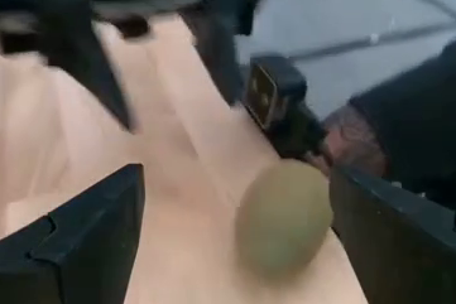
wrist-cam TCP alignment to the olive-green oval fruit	Right 3.5 centimeters; down 7.5 centimeters.
